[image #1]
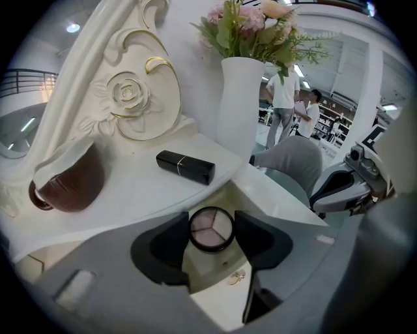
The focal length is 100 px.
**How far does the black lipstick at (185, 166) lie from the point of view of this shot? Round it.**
about 10 cm

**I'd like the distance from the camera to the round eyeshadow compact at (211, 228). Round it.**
about 9 cm

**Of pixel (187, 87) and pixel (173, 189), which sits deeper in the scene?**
pixel (187, 87)

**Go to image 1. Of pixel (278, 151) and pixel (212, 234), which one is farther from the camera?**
pixel (278, 151)

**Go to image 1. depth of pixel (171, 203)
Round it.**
about 9 cm

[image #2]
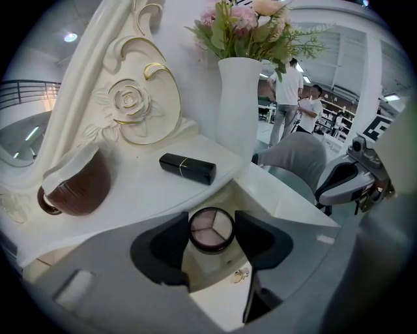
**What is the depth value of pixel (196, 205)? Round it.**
about 10 cm

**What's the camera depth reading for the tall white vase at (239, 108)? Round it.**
about 15 cm

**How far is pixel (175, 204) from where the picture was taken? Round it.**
about 9 cm

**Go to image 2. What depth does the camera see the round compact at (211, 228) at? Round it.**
about 9 cm

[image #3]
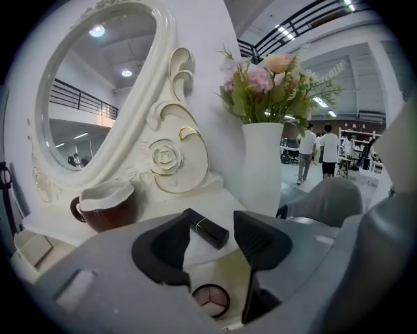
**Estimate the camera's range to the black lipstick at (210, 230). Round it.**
about 10 cm

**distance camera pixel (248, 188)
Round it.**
about 18 cm

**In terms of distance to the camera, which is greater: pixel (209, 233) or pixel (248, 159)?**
pixel (248, 159)

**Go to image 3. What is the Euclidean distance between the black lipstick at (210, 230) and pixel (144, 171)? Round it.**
about 16 cm

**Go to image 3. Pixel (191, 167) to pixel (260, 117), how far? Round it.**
about 16 cm

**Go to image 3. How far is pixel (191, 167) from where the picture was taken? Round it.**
about 20 cm

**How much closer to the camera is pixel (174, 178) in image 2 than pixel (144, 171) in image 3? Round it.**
5 cm

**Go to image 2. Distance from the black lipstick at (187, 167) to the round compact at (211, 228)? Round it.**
about 7 cm

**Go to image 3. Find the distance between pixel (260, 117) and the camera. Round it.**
about 15 cm

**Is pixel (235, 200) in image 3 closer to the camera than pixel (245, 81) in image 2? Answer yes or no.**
no

